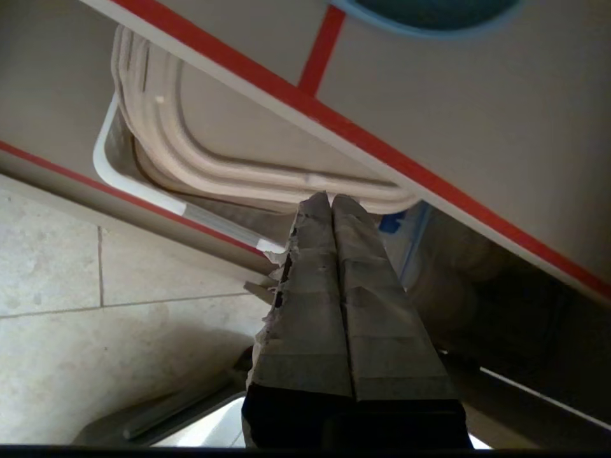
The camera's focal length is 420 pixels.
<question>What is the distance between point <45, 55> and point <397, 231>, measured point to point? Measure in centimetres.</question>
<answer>~45.7 cm.</answer>
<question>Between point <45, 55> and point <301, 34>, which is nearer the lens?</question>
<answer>Point <301, 34>.</answer>
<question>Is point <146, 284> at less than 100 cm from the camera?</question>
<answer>Yes.</answer>
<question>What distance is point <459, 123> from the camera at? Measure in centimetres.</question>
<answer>~22.2 cm.</answer>
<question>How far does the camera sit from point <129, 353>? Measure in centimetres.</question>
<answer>~61.5 cm.</answer>
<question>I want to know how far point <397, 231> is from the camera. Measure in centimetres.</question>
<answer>~48.6 cm.</answer>
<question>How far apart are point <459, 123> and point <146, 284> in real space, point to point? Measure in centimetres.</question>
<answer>~52.8 cm.</answer>
